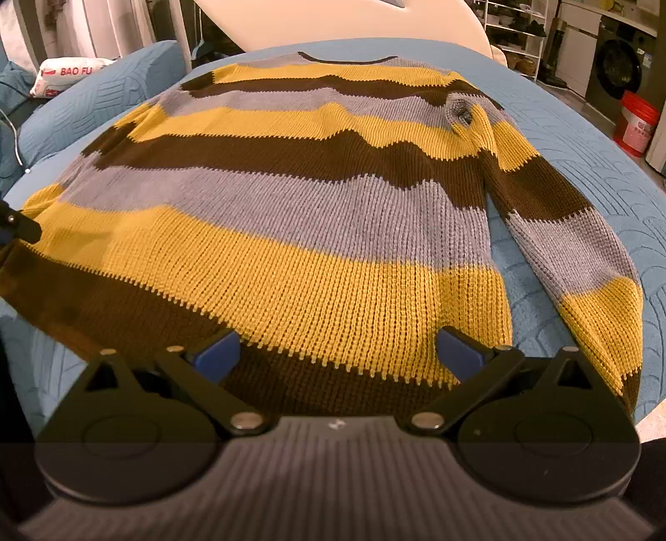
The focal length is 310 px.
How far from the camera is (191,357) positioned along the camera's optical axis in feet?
0.303

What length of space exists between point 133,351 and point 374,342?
5.21 inches

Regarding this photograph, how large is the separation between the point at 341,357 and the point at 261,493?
0.377ft

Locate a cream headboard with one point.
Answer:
(341, 25)

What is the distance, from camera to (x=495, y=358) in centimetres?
8.3

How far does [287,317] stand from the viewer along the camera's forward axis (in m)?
0.167

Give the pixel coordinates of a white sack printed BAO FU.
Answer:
(69,75)

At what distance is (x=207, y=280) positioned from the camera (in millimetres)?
179

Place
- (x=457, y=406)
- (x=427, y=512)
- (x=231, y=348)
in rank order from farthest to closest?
(x=231, y=348)
(x=457, y=406)
(x=427, y=512)

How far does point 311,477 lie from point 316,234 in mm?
169

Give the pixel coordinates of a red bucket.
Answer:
(637, 124)

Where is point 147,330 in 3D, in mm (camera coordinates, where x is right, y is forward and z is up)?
(-113, 156, -37)

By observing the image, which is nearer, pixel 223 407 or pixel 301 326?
pixel 223 407

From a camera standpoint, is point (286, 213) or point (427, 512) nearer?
point (427, 512)

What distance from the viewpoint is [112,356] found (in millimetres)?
73

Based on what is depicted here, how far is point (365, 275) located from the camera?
0.598 ft

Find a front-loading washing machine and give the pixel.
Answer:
(620, 67)

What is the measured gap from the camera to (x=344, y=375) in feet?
0.483

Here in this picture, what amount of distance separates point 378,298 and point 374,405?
61mm

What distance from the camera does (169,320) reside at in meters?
0.162

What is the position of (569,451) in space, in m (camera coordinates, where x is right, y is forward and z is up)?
(0.045, 0.039, -0.035)
